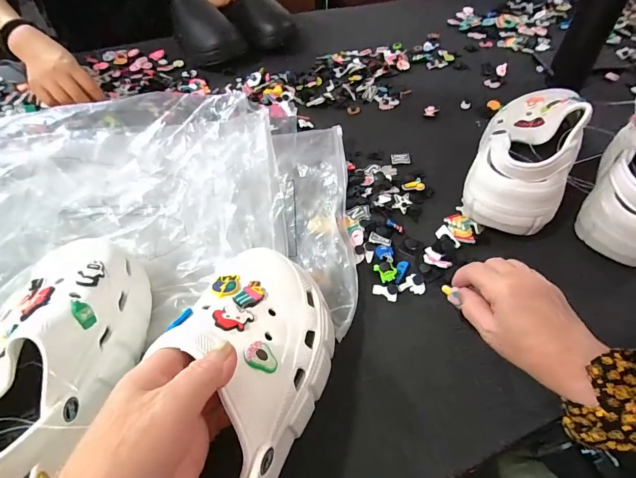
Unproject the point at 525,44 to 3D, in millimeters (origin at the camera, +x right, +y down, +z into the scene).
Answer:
(455, -426, 801)

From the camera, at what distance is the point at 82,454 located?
17.1 cm

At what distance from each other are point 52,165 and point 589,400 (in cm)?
56.9

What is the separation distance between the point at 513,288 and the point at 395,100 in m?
0.460

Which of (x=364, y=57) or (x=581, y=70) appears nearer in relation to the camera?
(x=581, y=70)

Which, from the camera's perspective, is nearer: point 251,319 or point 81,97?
point 251,319

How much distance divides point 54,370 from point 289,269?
0.579 ft

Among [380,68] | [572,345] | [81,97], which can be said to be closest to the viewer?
[572,345]

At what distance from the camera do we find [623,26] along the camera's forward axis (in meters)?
0.866

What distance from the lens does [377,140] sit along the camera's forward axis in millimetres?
590

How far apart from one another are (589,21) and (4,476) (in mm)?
883

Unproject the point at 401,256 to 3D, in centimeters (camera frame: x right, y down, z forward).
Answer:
(10.0, 2.1, 43.5)

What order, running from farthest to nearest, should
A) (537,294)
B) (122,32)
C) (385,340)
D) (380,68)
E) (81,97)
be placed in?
(122,32), (380,68), (81,97), (385,340), (537,294)

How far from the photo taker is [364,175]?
51.3 cm

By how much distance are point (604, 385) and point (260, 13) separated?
32.70 inches

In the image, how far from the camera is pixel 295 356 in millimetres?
279

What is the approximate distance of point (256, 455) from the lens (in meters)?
0.221

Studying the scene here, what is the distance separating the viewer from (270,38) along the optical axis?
765 mm

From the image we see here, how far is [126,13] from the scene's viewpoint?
36.28 inches

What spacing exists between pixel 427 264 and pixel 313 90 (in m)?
0.421

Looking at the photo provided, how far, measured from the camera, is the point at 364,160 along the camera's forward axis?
1.808 feet

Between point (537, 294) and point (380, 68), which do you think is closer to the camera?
point (537, 294)

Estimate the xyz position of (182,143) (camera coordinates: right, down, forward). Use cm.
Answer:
(-16.3, -11.4, 44.8)
